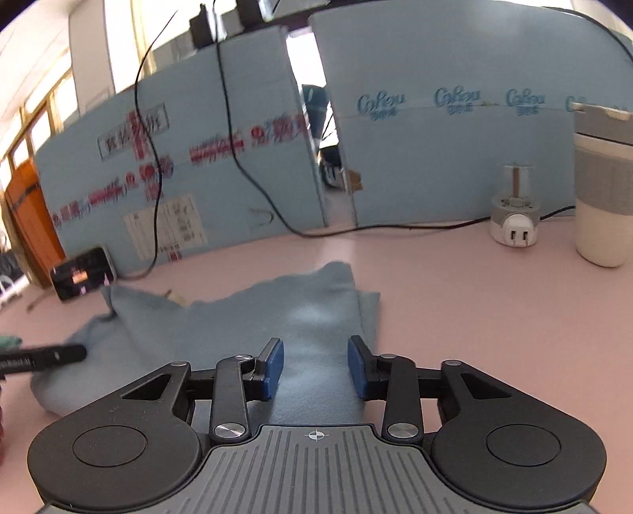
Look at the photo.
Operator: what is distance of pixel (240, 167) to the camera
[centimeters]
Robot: Approx. 35 cm
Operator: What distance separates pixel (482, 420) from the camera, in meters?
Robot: Approx. 0.05 m
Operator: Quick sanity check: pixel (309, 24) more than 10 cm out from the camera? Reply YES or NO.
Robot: YES
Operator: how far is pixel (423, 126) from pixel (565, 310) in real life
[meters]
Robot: Approx. 0.24 m
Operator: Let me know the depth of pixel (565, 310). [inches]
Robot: Approx. 6 in
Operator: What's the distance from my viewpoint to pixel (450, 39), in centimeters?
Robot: Approx. 22 cm
